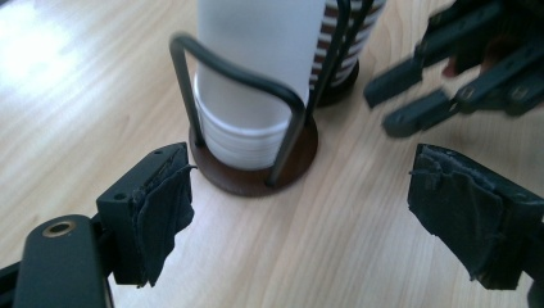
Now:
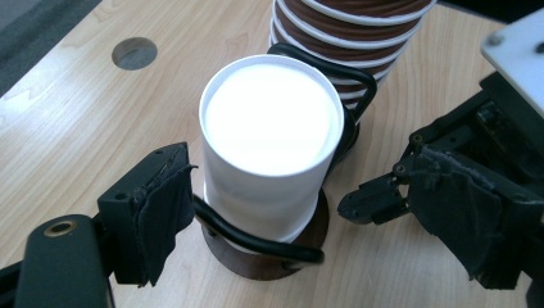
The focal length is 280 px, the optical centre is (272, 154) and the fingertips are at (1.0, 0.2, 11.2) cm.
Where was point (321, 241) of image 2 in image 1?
[307, 166]
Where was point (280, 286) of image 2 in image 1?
[260, 205]
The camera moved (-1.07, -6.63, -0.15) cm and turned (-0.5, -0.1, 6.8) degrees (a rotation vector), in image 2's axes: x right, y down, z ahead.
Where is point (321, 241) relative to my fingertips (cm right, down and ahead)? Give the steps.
Match in image 1: (307, 166)
Lens distortion: small
Without the rotation = (307, 166) rotated by (0.5, 0.1, -6.8) degrees = (309, 159)
Parallax in y = 159 - 241 = -82 px
Pixels from centre = 159 - 154 = 5 px
Depth = (focal length · move down - pixels from centre · move ahead) / parallax = (280 · (-6.63) - 5 · (-0.15)) / (-82) = (-1856.4 - (-0.75)) / (-82) = -1855.65 / (-82) = 22.6 cm
Right of the camera = (x - centre x) · depth / focal length = (321 - 272) · 22.6 / 280 = 4.0 cm
Down from the camera = (y - centre y) · depth / focal length = (241 - 154) · 22.6 / 280 = 7.0 cm
Offset = (right, down, depth) - fingertips = (4.0, 7.0, 22.6) - (1.0, 0.2, 11.2) = (3.0, 6.8, 11.4) cm
Between the fingers? no
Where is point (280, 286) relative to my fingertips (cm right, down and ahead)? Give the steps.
Match in image 1: (260, 205)
Lens distortion: small
Without the rotation = (260, 205) rotated by (0.5, 0.1, -6.8) degrees = (266, 204)
Parallax in y = 204 - 286 = -82 px
Pixels from centre = 204 - 154 = 50 px
Depth = (focal length · move down - pixels from centre · move ahead) / parallax = (280 · (-6.63) - 50 · (-0.15)) / (-82) = (-1856.4 - (-7.5)) / (-82) = -1848.9 / (-82) = 22.5 cm
Right of the camera ≈ 0.7 cm
Down from the camera ≈ 10.8 cm
Offset = (right, down, depth) - fingertips = (0.7, 10.8, 22.5) - (1.0, 0.2, 11.2) = (-0.3, 10.6, 11.3) cm
Between the fingers? no
